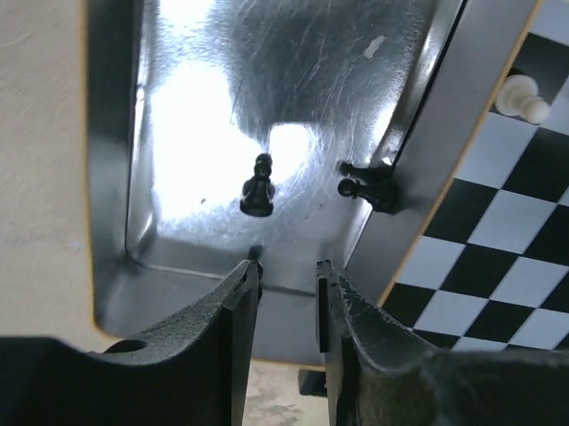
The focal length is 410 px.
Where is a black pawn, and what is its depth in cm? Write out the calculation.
Pixel: (259, 187)
Edges: (255, 216), (262, 153)
Span in the image = √((262 − 255)² + (216 − 153)²) = 63 px
Actual span ≈ 3.0 cm
Depth = focal length × actual span ÷ span in the image = 410 × 3.0 ÷ 63 = 19.5 cm
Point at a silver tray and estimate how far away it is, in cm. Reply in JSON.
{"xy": [118, 255], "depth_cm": 19.4}
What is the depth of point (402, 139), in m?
0.181
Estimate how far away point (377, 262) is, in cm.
18.5
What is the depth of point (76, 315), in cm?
23.4
